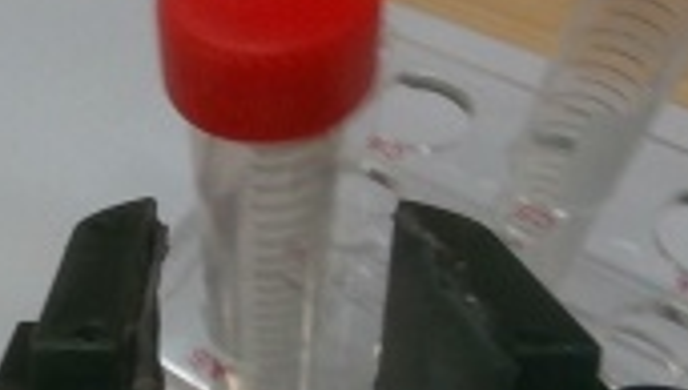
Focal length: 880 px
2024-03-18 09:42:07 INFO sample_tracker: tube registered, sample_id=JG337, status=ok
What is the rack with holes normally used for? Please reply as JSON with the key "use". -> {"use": "holding tubes upright"}
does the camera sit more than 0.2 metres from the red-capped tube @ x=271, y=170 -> No
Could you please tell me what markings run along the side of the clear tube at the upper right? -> Evenly spaced graduation lines
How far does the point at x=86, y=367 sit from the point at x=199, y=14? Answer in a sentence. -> The point at x=199, y=14 and the point at x=86, y=367 are 0.032 metres apart.
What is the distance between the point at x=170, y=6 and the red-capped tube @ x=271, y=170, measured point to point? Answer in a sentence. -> The direct distance between the point at x=170, y=6 and the red-capped tube @ x=271, y=170 works out to 0.019 metres.
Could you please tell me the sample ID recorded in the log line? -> JG337
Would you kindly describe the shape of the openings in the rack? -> Round
